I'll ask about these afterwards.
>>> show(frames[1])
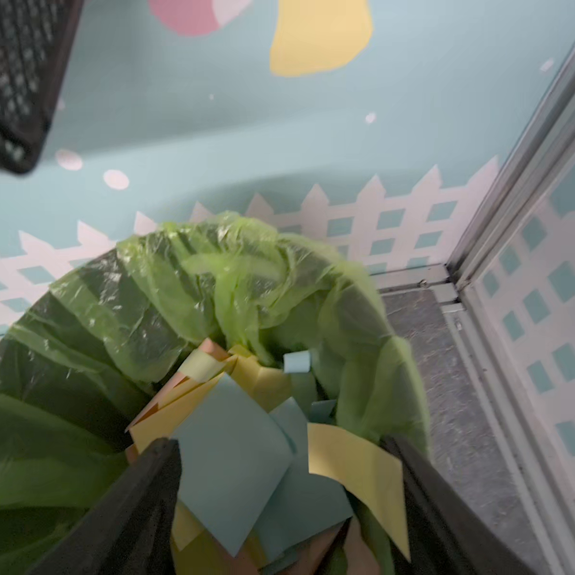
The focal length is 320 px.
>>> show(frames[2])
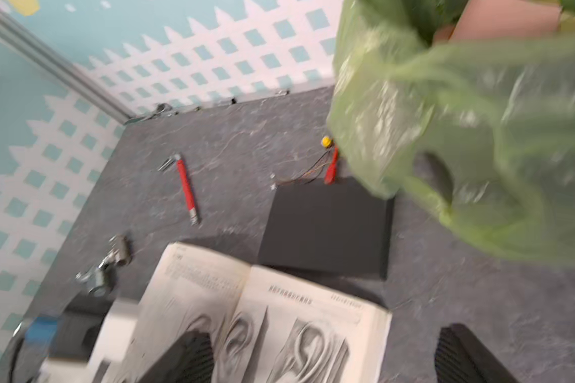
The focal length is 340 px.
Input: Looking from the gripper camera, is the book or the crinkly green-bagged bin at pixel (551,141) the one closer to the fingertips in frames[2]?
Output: The crinkly green-bagged bin.
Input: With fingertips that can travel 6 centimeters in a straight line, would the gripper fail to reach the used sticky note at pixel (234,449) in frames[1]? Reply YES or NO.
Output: YES.
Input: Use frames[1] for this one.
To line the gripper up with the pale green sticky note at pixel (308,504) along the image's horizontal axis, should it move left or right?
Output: Right.
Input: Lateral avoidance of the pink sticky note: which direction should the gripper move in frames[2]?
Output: Left.
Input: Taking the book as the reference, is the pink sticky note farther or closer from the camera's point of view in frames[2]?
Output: Closer.
